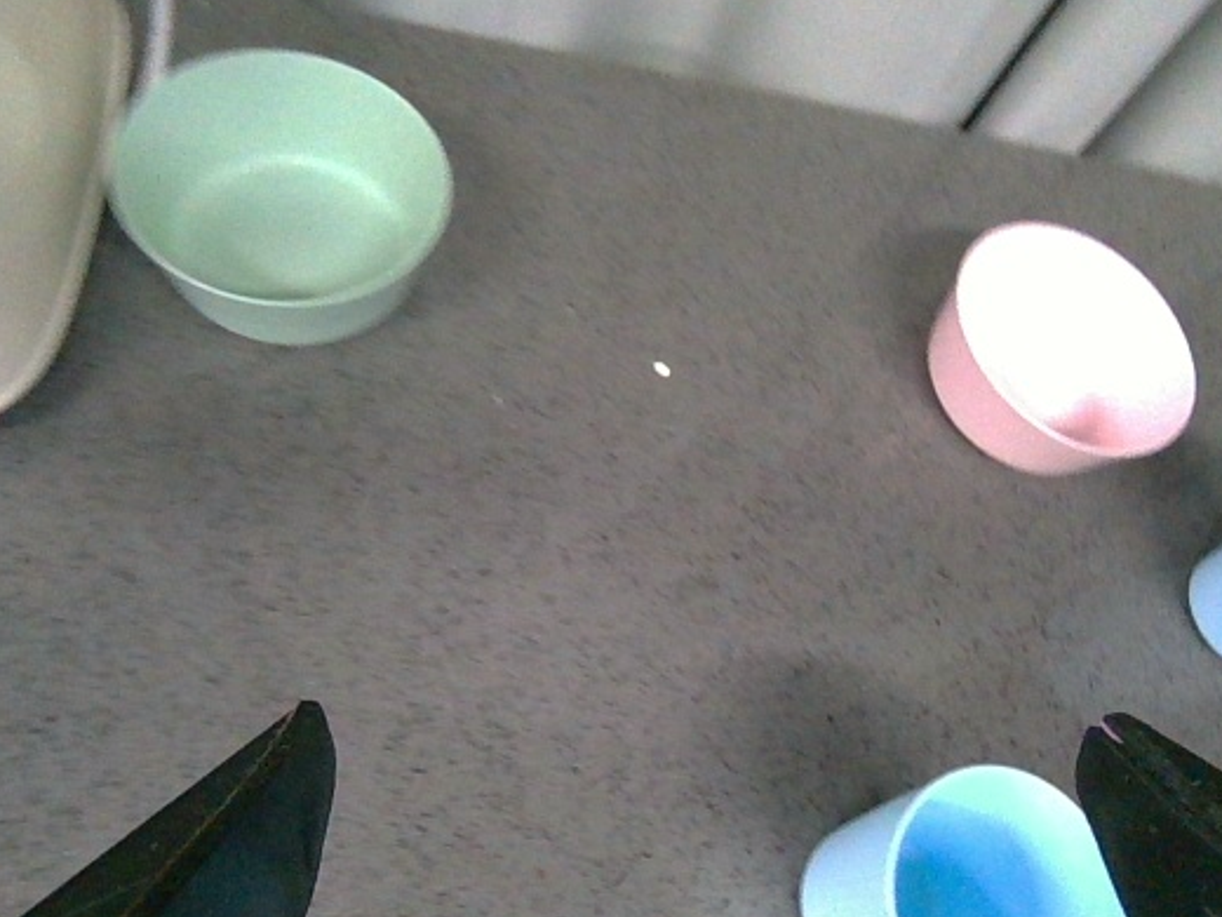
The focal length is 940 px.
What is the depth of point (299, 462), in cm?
34.7
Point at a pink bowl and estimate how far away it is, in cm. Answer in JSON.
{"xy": [1061, 349], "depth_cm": 44.4}
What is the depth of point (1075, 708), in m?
0.384
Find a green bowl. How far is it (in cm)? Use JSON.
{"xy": [280, 193], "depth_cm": 38.3}
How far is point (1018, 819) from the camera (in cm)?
28.1
